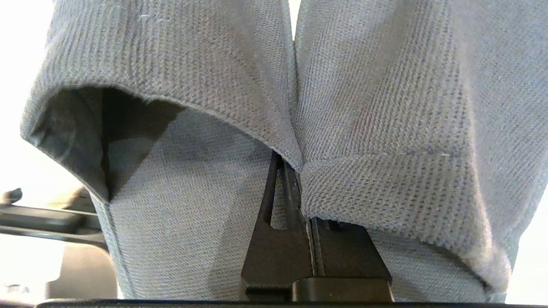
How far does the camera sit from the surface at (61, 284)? 13.0 in
